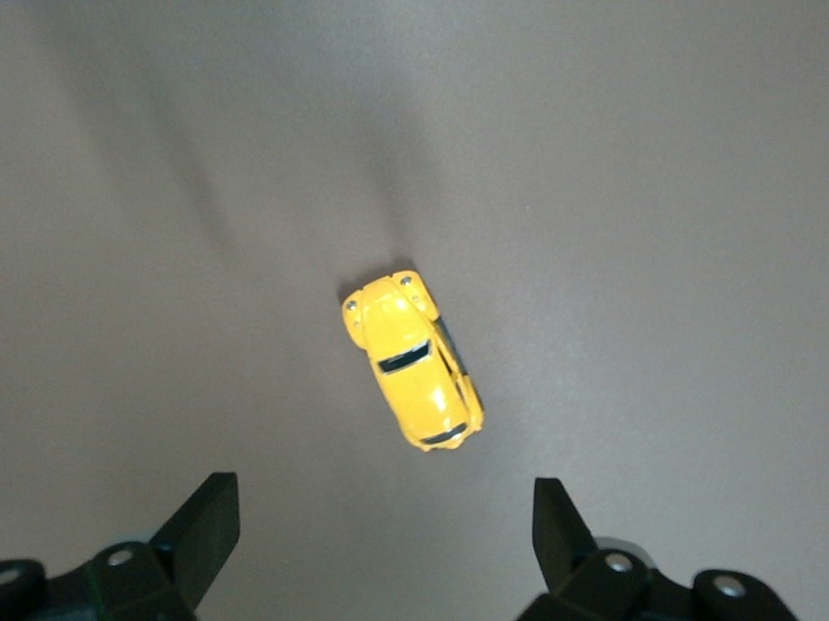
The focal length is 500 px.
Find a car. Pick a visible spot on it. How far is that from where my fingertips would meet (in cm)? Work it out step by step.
Where the fingertips would meet: pixel (387, 505), depth ≈ 16.4 cm
Car: pixel (393, 320), depth ≈ 25.5 cm
Forward = object depth - fingertip depth = 25.5 - 16.4 = 9.1 cm
Right of the fingertips ≈ -0.3 cm
Down from the fingertips ≈ -6.0 cm
Straight-line distance = √(forward² + right² + down²) = √(9.1² + (-0.3)² + (-6.0)²) = 10.9 cm
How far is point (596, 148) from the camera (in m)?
0.258
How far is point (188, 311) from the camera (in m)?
0.279
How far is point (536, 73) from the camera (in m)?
0.247
